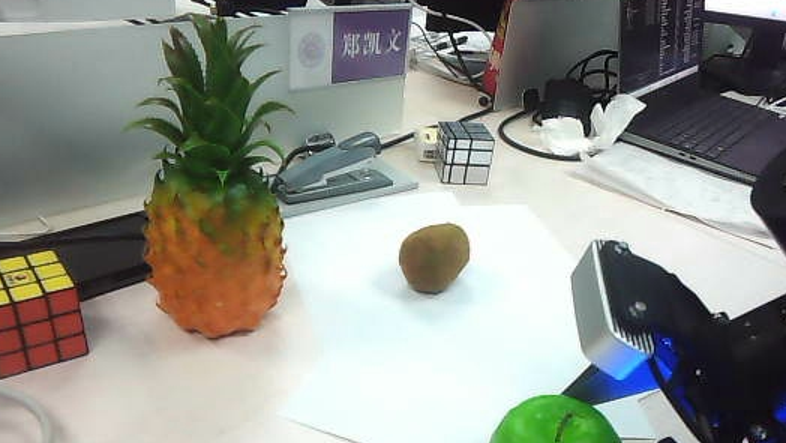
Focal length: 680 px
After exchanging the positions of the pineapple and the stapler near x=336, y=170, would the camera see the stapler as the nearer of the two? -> Yes
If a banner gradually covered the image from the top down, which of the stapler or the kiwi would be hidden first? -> The stapler
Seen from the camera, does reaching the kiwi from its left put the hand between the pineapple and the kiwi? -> Yes
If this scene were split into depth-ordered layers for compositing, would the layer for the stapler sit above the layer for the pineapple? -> No
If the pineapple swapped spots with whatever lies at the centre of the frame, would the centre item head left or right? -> Left
